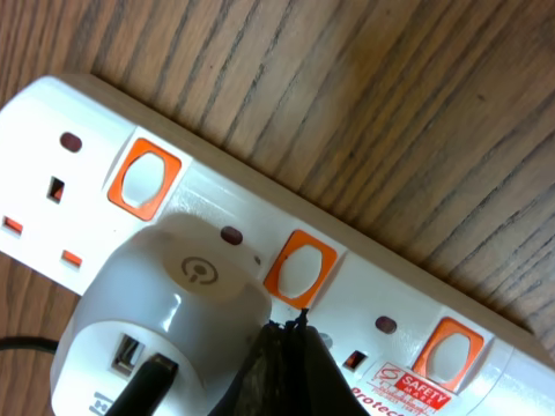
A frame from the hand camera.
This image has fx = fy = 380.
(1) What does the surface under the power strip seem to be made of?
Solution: Wood, or a wood-look material
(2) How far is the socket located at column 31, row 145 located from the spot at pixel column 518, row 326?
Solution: 0.172 m
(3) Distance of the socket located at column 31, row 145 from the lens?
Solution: 0.112 m
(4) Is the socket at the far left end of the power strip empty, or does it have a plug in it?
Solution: Empty
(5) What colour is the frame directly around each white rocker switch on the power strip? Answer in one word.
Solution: Orange
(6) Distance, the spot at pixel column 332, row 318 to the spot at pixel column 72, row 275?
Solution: 0.087 m
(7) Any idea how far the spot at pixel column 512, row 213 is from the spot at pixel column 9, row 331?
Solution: 0.225 m
